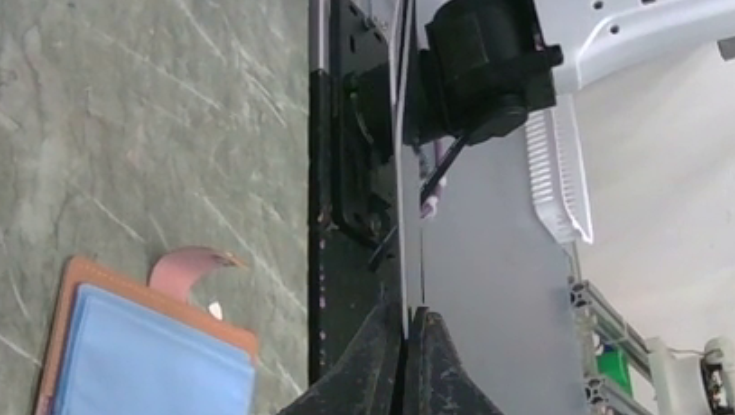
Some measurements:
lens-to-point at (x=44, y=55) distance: 34.4 centimeters.
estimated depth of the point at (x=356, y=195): 52.0 centimeters.
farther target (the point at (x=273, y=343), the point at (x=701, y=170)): The point at (x=701, y=170).
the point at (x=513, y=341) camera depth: 72.2 centimeters.
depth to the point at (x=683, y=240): 204.1 centimeters.
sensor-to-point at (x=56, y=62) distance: 34.9 centimeters.
